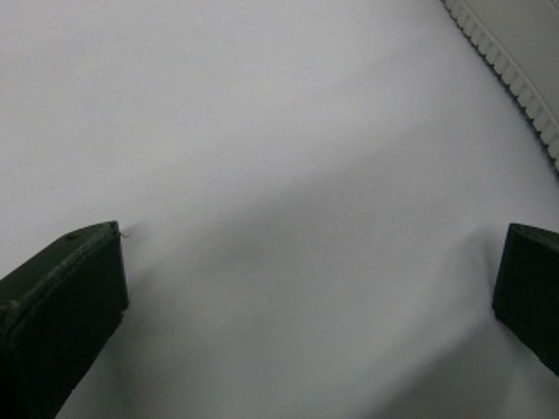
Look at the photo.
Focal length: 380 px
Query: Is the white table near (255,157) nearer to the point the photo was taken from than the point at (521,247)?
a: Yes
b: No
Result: b
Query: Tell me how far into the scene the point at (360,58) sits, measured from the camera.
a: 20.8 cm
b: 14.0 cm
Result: b
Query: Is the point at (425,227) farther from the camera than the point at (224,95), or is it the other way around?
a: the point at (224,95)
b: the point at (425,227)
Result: a
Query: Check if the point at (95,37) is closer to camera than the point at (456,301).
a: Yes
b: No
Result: b
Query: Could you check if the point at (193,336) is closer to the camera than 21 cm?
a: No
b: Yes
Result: b
